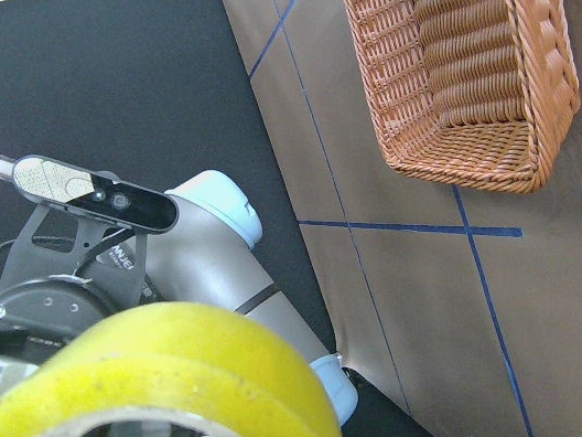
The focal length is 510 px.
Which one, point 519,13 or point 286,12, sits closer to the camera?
point 519,13

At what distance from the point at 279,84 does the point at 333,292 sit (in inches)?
20.55

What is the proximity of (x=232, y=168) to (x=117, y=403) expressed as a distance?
1248mm

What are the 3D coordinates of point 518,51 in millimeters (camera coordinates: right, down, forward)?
(148, -108, 334)

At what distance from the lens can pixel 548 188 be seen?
443mm

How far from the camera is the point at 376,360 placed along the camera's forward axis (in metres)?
1.114

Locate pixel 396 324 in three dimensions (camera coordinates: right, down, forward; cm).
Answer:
(18.8, 19.1, 91.8)

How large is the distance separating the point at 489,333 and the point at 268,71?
2.491 feet

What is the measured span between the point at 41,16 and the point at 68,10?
0.215 feet

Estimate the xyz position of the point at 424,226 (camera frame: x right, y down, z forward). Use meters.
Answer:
(0.179, 0.011, 0.684)

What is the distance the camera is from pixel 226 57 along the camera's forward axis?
1318 millimetres

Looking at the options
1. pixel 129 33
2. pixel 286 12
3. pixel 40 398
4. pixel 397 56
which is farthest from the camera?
pixel 129 33

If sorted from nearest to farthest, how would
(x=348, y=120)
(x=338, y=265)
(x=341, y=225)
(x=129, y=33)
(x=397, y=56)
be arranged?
1. (x=397, y=56)
2. (x=348, y=120)
3. (x=341, y=225)
4. (x=338, y=265)
5. (x=129, y=33)

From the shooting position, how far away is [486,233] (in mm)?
556

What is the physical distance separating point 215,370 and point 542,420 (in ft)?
1.912

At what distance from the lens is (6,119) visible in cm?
121.8

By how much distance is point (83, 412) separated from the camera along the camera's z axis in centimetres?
10.9

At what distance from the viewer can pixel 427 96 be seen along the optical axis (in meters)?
0.544

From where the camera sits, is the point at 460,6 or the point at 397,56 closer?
the point at 460,6

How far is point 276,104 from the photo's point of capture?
1.177 meters

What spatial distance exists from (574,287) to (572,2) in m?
0.238

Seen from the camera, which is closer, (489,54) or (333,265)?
(489,54)

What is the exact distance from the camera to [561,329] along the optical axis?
0.491 m
